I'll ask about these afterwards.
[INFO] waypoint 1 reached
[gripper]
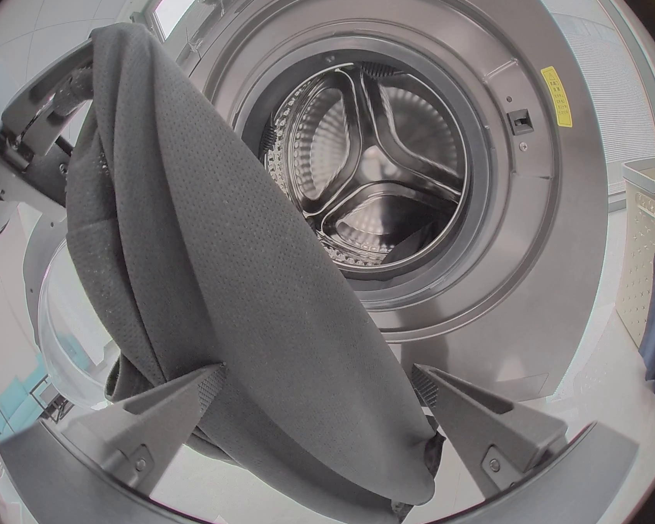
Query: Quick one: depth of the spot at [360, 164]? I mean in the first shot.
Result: 0.442 m from the camera.
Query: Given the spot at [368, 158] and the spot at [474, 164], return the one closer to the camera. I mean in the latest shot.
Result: The spot at [474, 164] is nearer.
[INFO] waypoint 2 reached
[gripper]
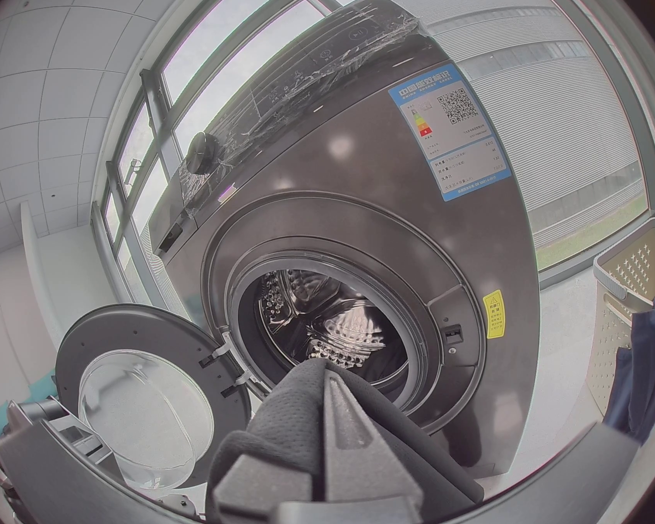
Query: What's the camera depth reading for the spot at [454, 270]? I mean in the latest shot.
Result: That's 0.171 m.
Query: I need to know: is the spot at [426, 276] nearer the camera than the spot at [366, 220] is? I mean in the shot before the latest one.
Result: Yes.
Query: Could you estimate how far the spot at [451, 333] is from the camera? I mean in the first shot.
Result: Around 0.238 m.
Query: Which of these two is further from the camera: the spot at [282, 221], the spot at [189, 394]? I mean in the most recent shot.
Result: The spot at [189, 394], I'd say.
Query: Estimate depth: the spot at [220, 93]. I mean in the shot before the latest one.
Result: I'd estimate 0.197 m.
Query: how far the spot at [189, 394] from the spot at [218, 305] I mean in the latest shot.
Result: Straight line: 0.193 m.
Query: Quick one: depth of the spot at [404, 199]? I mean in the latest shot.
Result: It's about 0.168 m away.
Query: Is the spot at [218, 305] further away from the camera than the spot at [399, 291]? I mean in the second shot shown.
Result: Yes.
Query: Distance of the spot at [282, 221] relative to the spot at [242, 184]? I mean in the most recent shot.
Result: Approximately 0.068 m.
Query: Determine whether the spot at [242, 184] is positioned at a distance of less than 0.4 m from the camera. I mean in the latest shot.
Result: Yes.
